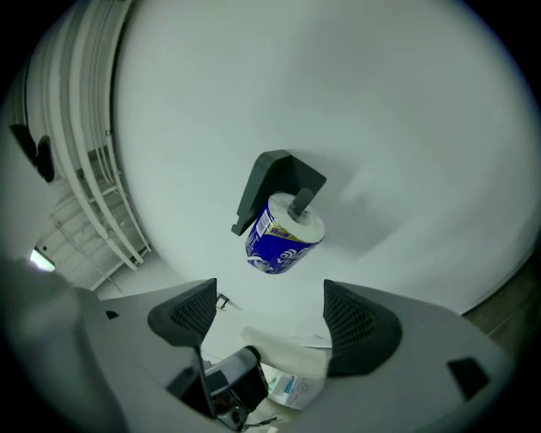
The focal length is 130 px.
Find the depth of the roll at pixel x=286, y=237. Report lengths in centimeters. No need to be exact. 15 cm
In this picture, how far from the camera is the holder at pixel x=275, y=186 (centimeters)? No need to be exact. 26 cm
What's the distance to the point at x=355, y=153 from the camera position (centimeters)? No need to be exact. 17 cm
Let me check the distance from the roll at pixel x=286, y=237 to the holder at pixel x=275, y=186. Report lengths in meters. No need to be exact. 0.14 m
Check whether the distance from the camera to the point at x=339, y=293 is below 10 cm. Yes
